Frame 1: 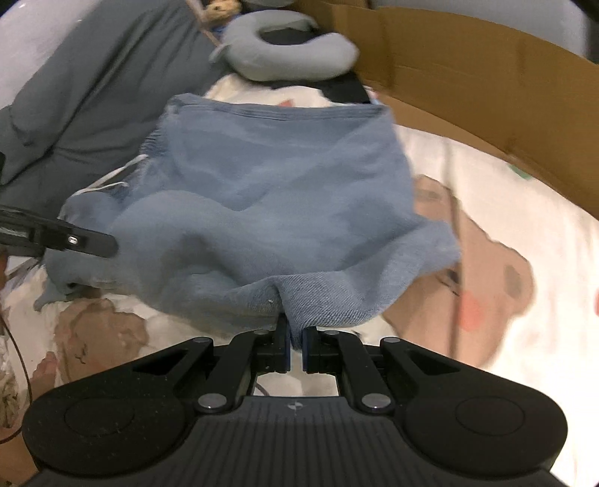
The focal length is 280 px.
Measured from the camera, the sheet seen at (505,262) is 0.220 m away.
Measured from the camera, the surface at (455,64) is 0.328 m away.
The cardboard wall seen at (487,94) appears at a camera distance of 0.312 m.
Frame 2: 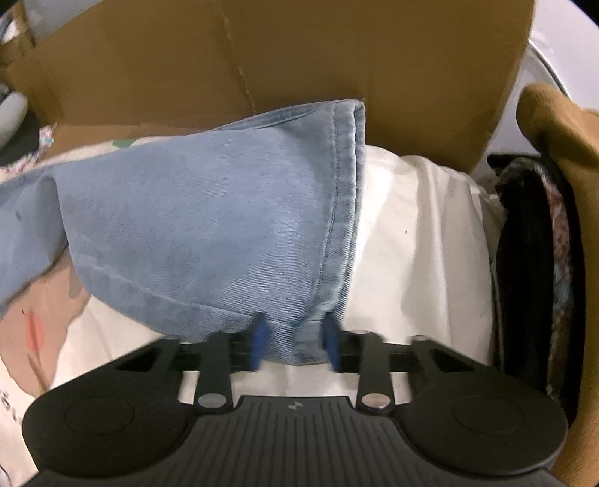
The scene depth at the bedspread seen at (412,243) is 0.164 m.
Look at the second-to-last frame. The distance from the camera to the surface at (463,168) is 0.305 m.
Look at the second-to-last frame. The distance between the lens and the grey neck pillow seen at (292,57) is 0.413 m.
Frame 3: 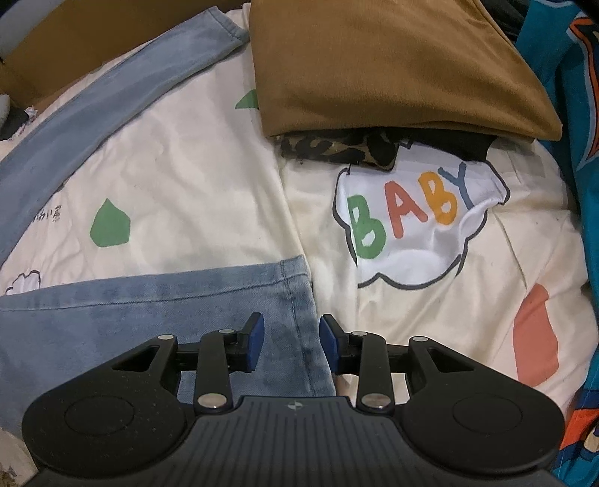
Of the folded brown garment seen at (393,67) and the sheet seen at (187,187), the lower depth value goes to the folded brown garment.
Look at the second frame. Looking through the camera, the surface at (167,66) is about 0.239 m away.
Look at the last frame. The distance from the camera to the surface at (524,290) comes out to 0.154 m.
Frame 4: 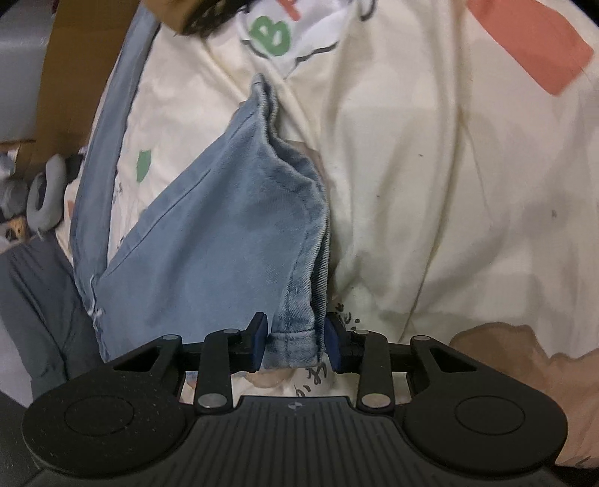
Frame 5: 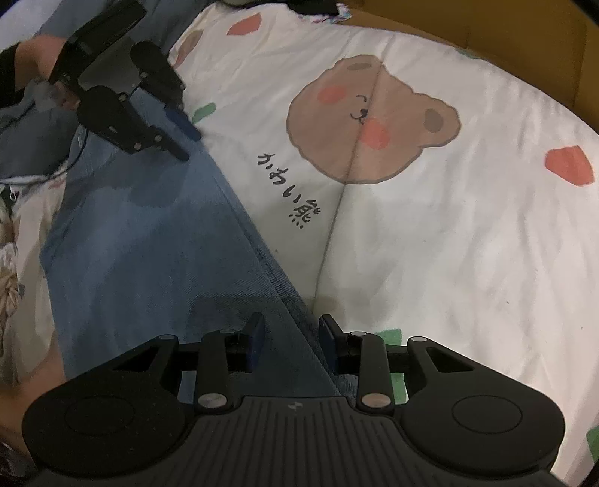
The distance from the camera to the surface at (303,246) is 0.210 m.
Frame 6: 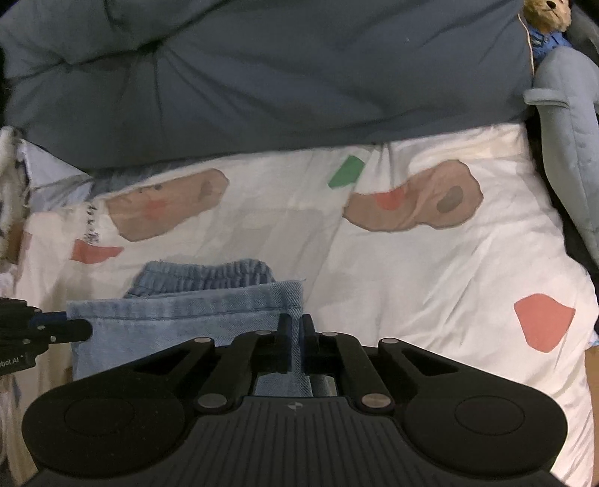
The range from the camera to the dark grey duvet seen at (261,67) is 0.254 m.
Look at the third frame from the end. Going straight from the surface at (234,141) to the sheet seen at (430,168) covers 0.130 m.
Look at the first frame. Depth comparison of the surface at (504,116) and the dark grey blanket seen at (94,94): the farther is the dark grey blanket seen at (94,94).
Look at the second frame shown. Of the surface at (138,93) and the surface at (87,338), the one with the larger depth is the surface at (138,93).
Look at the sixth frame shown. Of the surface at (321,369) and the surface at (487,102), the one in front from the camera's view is the surface at (321,369).
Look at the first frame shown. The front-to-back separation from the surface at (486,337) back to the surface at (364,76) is 0.341 m.
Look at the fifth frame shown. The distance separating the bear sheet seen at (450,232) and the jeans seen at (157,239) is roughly 0.259 m.
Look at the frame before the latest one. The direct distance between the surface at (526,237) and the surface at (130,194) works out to 0.419 m.
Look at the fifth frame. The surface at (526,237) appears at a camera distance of 0.155 m.
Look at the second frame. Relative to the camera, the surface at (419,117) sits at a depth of 0.195 m.
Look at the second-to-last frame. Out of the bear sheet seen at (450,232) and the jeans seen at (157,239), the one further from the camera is the jeans.
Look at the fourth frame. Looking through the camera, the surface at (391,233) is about 0.145 m away.
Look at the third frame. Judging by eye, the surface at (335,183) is 0.215 m from the camera.
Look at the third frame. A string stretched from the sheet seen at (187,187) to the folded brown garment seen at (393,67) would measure 0.201 m.
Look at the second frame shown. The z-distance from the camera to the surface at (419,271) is 0.156 m.
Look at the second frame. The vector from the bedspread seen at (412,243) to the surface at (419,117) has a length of 0.112 m.
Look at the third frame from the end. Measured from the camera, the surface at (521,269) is 0.103 m away.
